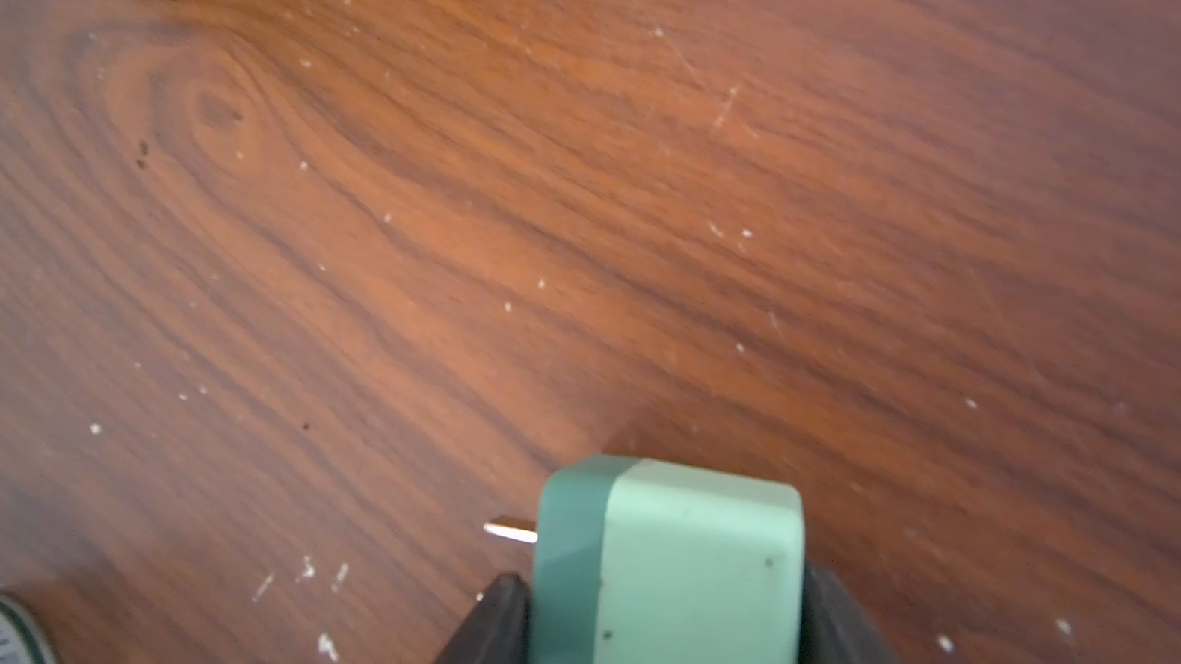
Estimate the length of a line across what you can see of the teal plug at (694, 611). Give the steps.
True size ≈ 4.4 cm
Opposite edges: (532, 601), (799, 619)
Size in the image = √((799 − 532)² + (619 − 601)²) = 268 px
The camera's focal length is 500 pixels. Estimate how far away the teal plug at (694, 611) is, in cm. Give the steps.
Depth = focal length × true size / size in the image = 500 × 4.4 / 268 = 8.2 cm
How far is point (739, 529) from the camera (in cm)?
8.1
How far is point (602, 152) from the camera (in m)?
0.129
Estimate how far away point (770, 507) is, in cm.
8.3
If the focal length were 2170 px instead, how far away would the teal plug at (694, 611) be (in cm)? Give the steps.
Depth = focal length × true size / size in the image = 2170 × 4.4 / 268 = 35.6 cm
